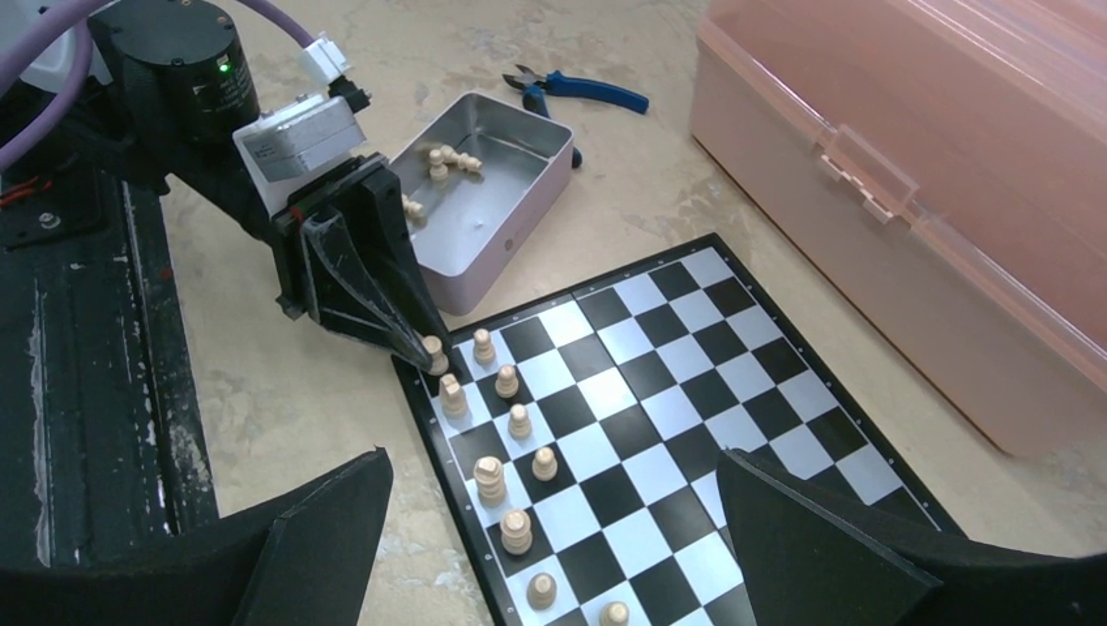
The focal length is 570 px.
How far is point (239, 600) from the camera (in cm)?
7.5
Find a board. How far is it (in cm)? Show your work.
Position in the image: (662, 359)
Edge pixels: (461, 534), (838, 383)
Span in the image = sqrt((838 - 461)^2 + (534 - 383)^2) = 406 px
Actual span ≈ 28.1 cm
Depth = focal length * actual span / span in the image = 570 * 28.1 / 406 = 39.5 cm
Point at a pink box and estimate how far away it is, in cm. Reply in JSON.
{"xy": [901, 116], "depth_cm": 36.2}
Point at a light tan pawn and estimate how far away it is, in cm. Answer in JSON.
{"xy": [517, 521], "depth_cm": 30.1}
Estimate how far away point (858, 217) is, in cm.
41.3
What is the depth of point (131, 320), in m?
0.426
